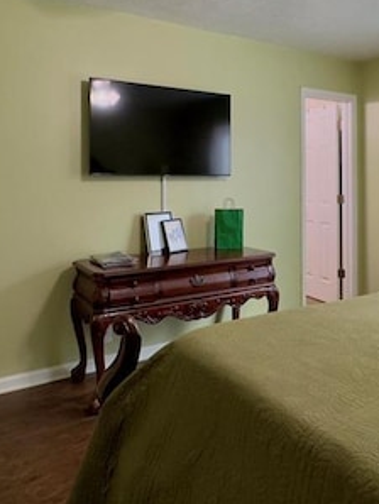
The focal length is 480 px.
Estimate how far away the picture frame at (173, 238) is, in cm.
342.8
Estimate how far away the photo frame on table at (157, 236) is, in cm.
335.5
